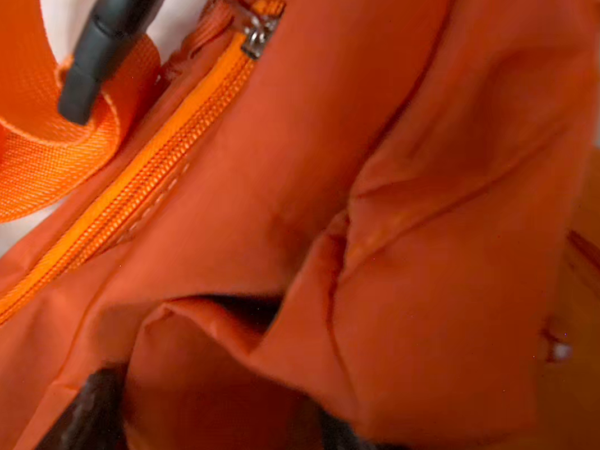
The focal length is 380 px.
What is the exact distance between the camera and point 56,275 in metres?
0.111

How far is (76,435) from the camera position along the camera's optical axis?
6.6 centimetres

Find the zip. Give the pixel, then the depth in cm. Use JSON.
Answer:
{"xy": [101, 215], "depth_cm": 10.9}

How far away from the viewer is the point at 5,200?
0.112m

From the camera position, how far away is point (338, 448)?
0.290 ft

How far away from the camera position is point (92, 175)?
0.110 meters

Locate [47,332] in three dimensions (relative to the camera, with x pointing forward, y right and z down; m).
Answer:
(0.110, -0.080, 0.032)

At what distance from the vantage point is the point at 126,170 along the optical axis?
10.7 cm

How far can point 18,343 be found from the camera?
0.355 feet

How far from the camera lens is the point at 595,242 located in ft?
0.397
